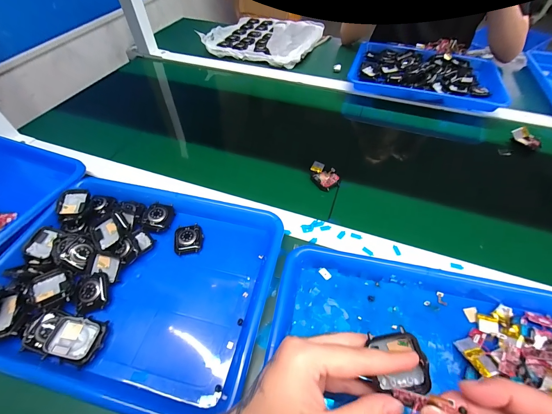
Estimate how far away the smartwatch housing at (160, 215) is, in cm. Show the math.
Edges: (141, 217), (174, 217)
Actual span ≈ 4.8 cm
Span in the image = 174 - 141 = 33 px
Focal length ≈ 270 px
Distance = focal length × actual span / span in the image = 270 × 4.8 / 33 = 39.3 cm
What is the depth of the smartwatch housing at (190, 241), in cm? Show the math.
Edges: (188, 225), (188, 254)
Actual span ≈ 3.9 cm
Span in the image = 254 - 225 = 29 px
Distance = focal length × actual span / span in the image = 270 × 3.9 / 29 = 36.3 cm
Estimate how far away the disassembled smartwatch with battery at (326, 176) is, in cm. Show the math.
Edges: (323, 164), (323, 191)
Actual span ≈ 4.6 cm
Span in the image = 191 - 164 = 27 px
Distance = focal length × actual span / span in the image = 270 × 4.6 / 27 = 46.0 cm
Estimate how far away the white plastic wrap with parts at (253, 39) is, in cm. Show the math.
Edges: (195, 31), (325, 40)
Actual span ≈ 38.6 cm
Span in the image = √((325 - 195)² + (40 - 31)²) = 130 px
Distance = focal length × actual span / span in the image = 270 × 38.6 / 130 = 80.2 cm
